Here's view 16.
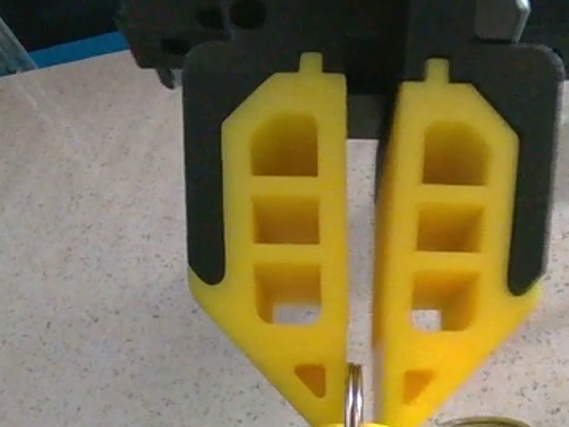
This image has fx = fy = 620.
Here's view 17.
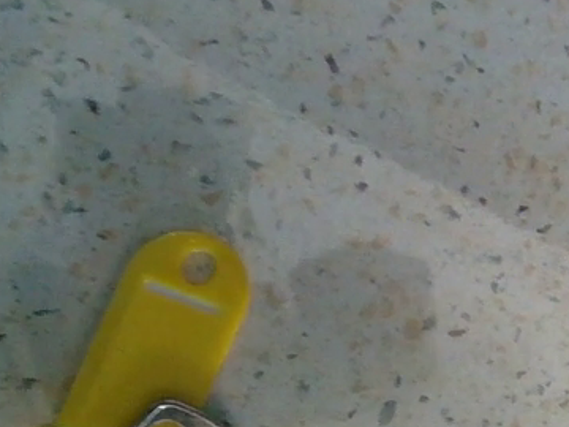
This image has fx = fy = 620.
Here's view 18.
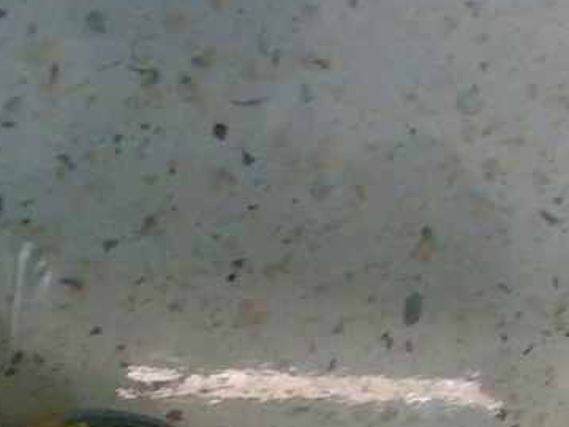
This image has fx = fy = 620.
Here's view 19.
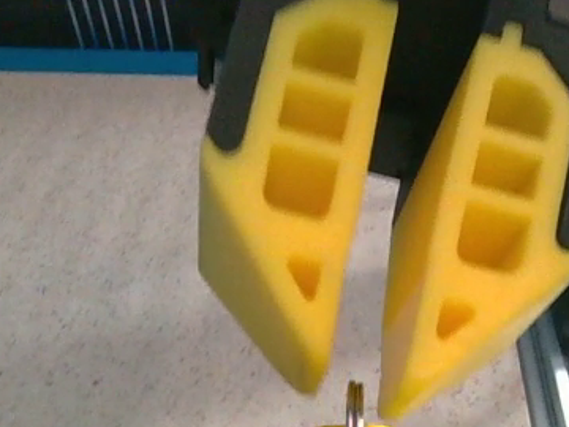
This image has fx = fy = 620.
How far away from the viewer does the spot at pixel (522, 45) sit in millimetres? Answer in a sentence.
I'd estimate 104 mm.
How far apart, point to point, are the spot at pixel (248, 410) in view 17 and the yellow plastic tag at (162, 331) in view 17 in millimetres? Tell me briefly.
About 23 mm apart.
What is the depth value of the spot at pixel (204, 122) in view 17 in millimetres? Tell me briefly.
Somewhere near 109 mm.
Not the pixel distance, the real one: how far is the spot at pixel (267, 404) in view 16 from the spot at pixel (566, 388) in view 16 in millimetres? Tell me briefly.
~176 mm
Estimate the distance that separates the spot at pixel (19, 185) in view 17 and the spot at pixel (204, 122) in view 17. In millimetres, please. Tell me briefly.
Approximately 32 mm.
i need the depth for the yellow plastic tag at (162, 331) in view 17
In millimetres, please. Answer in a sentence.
The depth is 109 mm.
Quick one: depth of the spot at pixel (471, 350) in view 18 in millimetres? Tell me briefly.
102 mm from the camera.
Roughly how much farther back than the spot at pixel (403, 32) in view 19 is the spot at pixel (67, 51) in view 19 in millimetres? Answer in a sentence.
I'd say 646 mm.
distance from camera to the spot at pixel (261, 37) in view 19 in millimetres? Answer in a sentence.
Its depth is about 100 mm.
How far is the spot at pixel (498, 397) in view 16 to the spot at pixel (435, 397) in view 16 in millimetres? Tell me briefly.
Close to 261 mm.
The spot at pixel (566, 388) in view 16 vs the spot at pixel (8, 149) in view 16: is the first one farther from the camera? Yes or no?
no
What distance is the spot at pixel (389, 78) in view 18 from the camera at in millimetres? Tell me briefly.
Roughly 86 mm.
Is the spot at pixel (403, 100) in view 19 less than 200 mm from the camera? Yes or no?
yes
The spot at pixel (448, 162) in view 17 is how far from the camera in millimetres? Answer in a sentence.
The camera is 118 mm from the spot at pixel (448, 162) in view 17.
